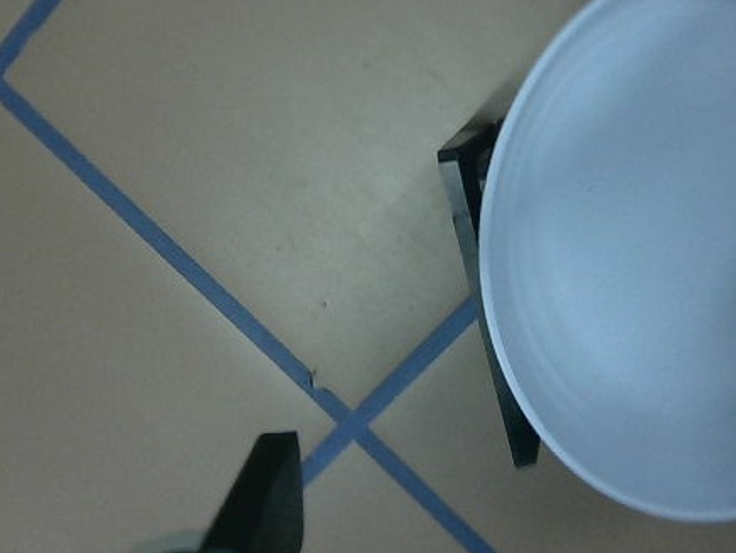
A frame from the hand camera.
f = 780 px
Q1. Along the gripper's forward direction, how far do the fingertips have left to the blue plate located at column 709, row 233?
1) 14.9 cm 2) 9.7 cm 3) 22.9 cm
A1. 1) 14.9 cm

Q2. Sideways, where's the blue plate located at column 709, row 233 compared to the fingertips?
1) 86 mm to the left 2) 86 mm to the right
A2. 2) 86 mm to the right

